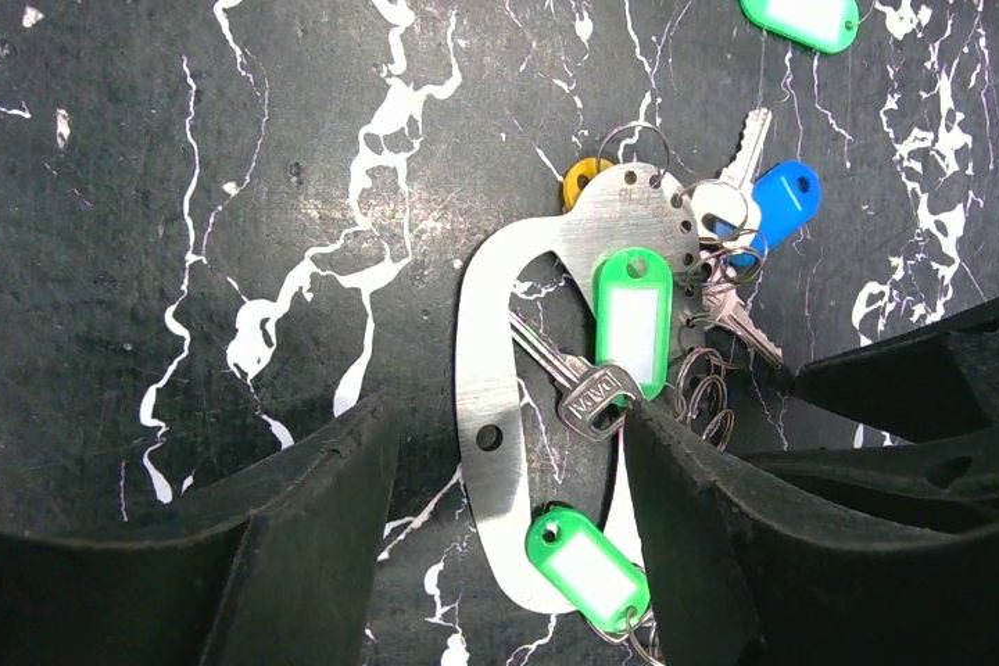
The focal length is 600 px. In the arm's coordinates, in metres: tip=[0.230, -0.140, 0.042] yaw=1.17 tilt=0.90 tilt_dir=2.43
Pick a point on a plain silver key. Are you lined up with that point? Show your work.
Plain silver key: at (730, 315)
Going straight down, the gripper lands at: (475, 396)
Error right in the image: about 0.090 m
Error up in the image: about 0.024 m
Image right, in the arm's axes = (cos(yaw), sin(yaw)) = (cos(1.17), sin(1.17)) = (0.390, 0.921)
Image up, in the arm's axes = (-sin(yaw), cos(yaw)) = (-0.921, 0.390)
Move = error right * image right + error up * image up = 0.090 * (0.390, 0.921) + 0.024 * (-0.921, 0.390) = (0.013, 0.092) m
Goal = tip + move = (0.230, -0.140) + (0.013, 0.092) = (0.243, -0.048) m
Distance to move = sqrt(0.013^2 + 0.092^2) = 0.093 m
Lined up (within 0.02 m)? 0.093 >= 0.02, so no
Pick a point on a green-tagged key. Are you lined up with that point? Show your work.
Green-tagged key: at (633, 280)
Going straight down, the gripper lands at: (475, 396)
Error right in the image: about 0.045 m
Error up in the image: about 0.034 m
Image right, in the arm's axes = (cos(yaw), sin(yaw)) = (cos(1.17), sin(1.17)) = (0.390, 0.921)
Image up, in the arm's axes = (-sin(yaw), cos(yaw)) = (-0.921, 0.390)
Move = error right * image right + error up * image up = 0.045 * (0.390, 0.921) + 0.034 * (-0.921, 0.390) = (-0.014, 0.055) m
Goal = tip + move = (0.230, -0.140) + (-0.014, 0.055) = (0.216, -0.085) m
Distance to move = sqrt((-0.014)^2 + 0.055^2) = 0.057 m
Lined up (within 0.02 m)? 0.057 >= 0.02, so no
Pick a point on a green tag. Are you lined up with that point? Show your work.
Green tag: at (570, 551)
Going straight down, the gripper lands at: (475, 396)
Error right in the image: about 0.029 m
Error up in the image: about -0.048 m
Image right, in the arm's axes = (cos(yaw), sin(yaw)) = (cos(1.17), sin(1.17)) = (0.390, 0.921)
Image up, in the arm's axes = (-sin(yaw), cos(yaw)) = (-0.921, 0.390)
Move = error right * image right + error up * image up = 0.029 * (0.390, 0.921) + (-0.048) * (-0.921, 0.390) = (0.056, 0.008) m
Goal = tip + move = (0.230, -0.140) + (0.056, 0.008) = (0.286, -0.132) m
Distance to move = sqrt(0.056^2 + 0.008^2) = 0.057 m
Lined up (within 0.02 m)? 0.057 >= 0.02, so no
